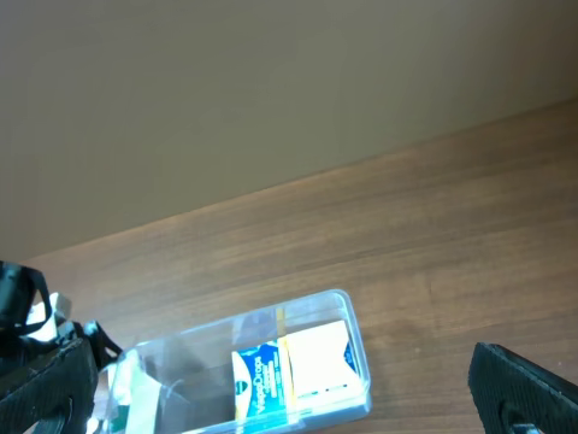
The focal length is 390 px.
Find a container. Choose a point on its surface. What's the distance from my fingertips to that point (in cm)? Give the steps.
Where the fingertips would meet: at (291, 359), depth ≈ 9.5 cm
Container: at (174, 387), depth ≈ 57.1 cm
Ahead = object depth − fingertip depth = 57.1 − 9.5 = 47.6 cm
Right of the fingertips ≈ -17.4 cm
Down from the fingertips ≈ 21.8 cm
Total distance = √(ahead² + right² + down²) = √(47.6² + (-17.4)² + 21.8²) = 55.2 cm
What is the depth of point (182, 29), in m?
0.584
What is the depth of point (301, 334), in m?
0.515
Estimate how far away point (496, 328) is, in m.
0.482
